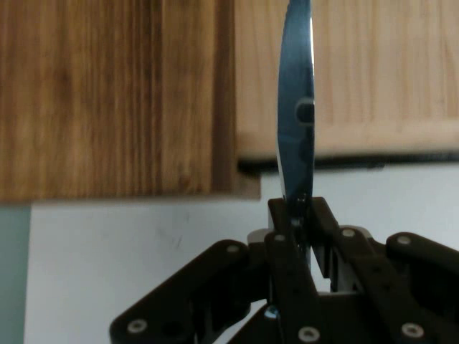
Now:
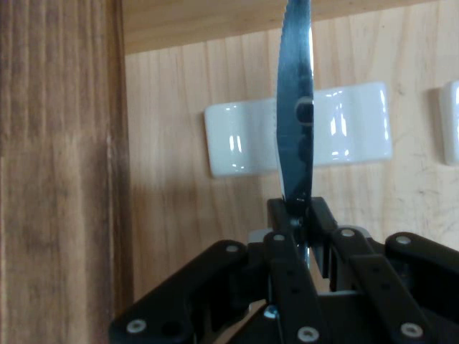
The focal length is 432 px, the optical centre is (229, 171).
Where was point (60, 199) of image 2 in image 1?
out of view
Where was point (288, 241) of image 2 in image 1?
on the gripper
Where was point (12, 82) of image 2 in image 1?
out of view
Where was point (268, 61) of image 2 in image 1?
out of view
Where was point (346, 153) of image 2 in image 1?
out of view
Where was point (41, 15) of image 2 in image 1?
out of view
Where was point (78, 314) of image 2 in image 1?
out of view
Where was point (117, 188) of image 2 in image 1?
out of view
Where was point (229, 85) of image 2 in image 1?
out of view
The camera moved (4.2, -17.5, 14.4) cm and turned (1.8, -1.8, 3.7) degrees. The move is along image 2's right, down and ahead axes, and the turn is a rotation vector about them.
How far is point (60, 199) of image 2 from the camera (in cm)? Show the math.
Same point in image 1: out of view, so can't triangulate
Depth ≈ 17.2 cm
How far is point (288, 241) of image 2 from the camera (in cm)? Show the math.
Same point in image 1: it moves with the camera, so can't triangulate
Depth ≈ 14.6 cm
